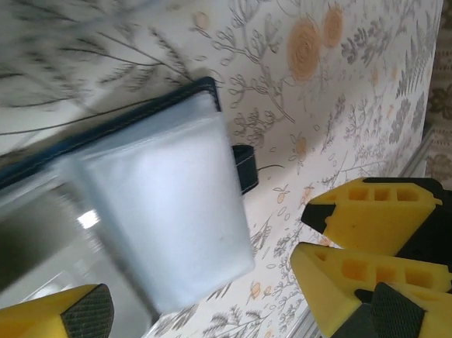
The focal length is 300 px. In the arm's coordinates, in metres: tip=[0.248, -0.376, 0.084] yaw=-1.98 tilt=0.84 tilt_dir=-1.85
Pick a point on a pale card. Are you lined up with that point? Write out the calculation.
Pale card: pixel (168, 209)
Spot straight below the gripper: (145, 238)
Error right in the picture: about 0.010 m
Error up in the picture: about 0.011 m
Picture right, in the arm's axes = (cos(yaw), sin(yaw)) = (cos(-1.98), sin(-1.98)) = (-0.398, -0.917)
Picture up, in the arm's axes = (-sin(yaw), cos(yaw)) = (0.917, -0.398)
Move = error right * picture right + error up * picture up = 0.010 * (-0.398, -0.917) + 0.011 * (0.917, -0.398) = (0.006, -0.014) m
Goal = tip + move = (0.248, -0.376) + (0.006, -0.014) = (0.254, -0.390) m
Distance to move = sqrt(0.006^2 + (-0.014)^2) = 0.015 m
Lined up (within 0.02 m)? 0.015 < 0.02, so yes
